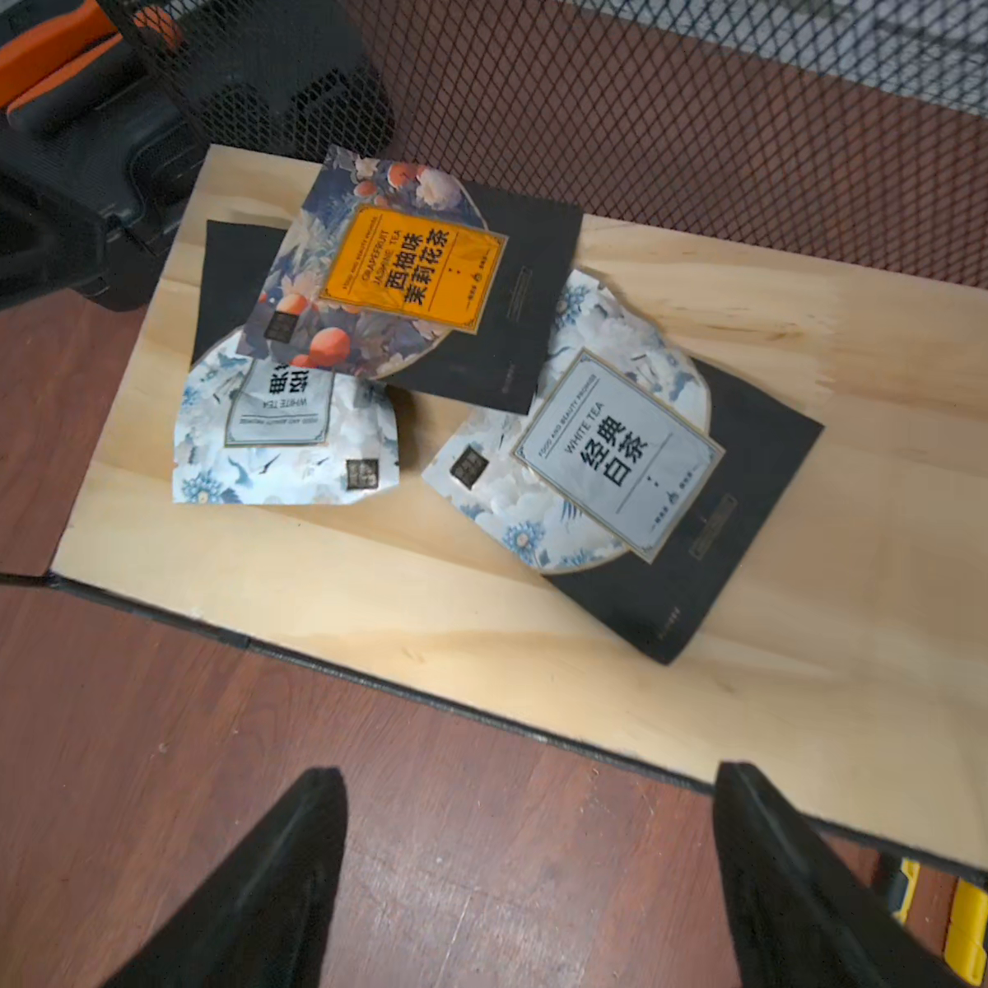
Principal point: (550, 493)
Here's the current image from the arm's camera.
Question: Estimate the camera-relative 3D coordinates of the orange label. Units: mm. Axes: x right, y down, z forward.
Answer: (-40, -66, 178)

